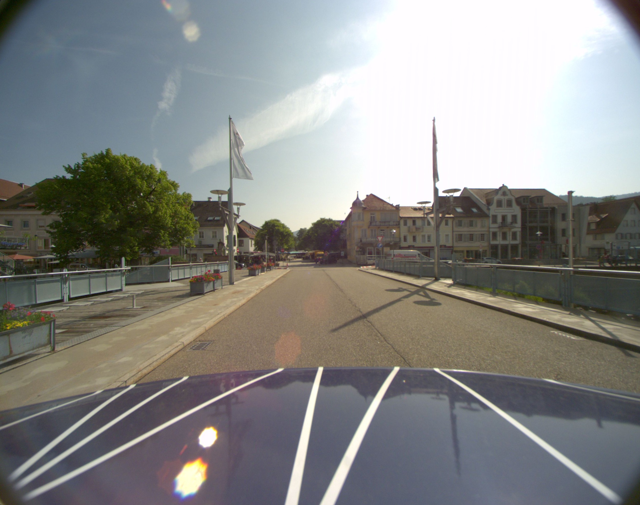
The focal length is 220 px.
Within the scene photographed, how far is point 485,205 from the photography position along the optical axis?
152 ft

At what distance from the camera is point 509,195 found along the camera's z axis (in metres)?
45.7

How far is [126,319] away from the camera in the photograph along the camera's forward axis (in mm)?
5829

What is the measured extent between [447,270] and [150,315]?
43.8ft

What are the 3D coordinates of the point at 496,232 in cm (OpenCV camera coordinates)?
(3571, -459, 4583)

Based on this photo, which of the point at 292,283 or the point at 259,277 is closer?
the point at 292,283

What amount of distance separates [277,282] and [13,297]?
9.84 metres

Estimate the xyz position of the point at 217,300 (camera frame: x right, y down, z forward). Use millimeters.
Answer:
(-3741, 1649, 8080)

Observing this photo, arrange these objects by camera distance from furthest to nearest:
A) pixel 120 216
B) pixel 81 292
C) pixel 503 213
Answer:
pixel 503 213
pixel 120 216
pixel 81 292

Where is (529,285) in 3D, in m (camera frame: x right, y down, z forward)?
(6.31, 0.94, 6.83)

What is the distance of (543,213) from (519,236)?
8616 mm

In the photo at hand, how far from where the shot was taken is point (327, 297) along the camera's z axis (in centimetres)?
890

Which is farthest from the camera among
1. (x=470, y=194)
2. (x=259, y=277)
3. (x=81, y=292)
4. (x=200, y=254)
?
(x=470, y=194)

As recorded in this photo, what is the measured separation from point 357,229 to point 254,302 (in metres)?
36.6

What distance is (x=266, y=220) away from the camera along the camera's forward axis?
1916 inches

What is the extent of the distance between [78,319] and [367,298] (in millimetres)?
8538

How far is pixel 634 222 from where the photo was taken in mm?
48345

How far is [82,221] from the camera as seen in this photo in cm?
1916

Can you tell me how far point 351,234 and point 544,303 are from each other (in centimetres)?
4335

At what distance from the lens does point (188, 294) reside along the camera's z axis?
31.2ft

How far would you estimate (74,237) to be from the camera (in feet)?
65.5

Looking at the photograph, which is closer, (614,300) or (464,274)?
(614,300)
